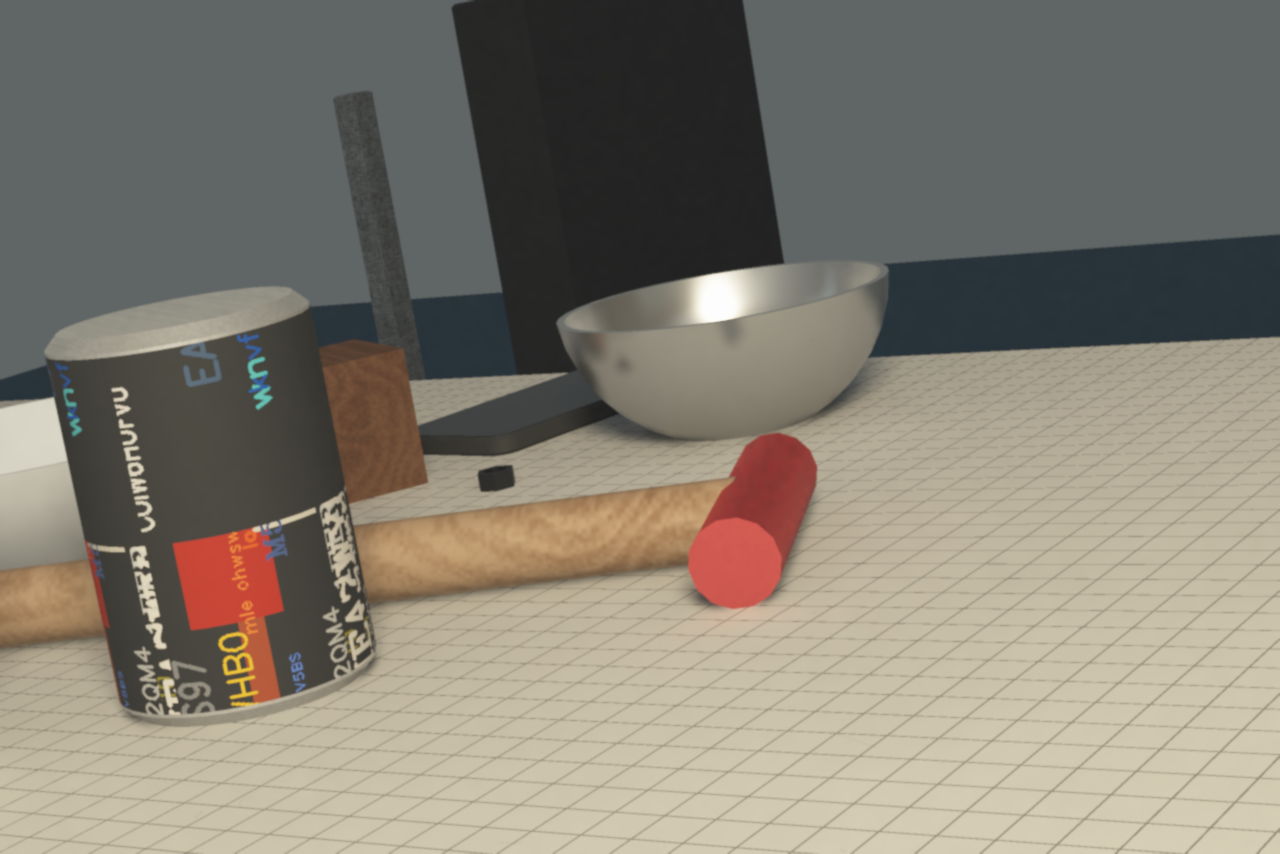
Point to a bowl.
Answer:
(732, 355)

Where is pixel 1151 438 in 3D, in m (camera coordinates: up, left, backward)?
(-0.004, -0.170, -0.833)

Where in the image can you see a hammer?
[524, 545]

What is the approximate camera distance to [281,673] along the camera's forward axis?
0.682 m

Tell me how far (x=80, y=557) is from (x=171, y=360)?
22.7 centimetres

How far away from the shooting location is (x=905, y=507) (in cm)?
79.7

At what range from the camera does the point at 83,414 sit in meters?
0.673

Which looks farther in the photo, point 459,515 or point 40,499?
point 40,499

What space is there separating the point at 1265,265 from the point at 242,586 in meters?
4.551

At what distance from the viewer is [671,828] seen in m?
0.547

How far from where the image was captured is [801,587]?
2.374 feet

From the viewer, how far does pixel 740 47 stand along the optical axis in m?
3.572

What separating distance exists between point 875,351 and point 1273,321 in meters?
0.764

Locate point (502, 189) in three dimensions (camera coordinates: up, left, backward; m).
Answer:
(0.308, 0.178, -3.248)

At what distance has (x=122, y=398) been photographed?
66.5cm

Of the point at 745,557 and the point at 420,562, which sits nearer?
the point at 745,557

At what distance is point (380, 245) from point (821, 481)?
3.218m

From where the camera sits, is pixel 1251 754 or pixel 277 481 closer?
pixel 1251 754

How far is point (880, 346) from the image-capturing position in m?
4.835
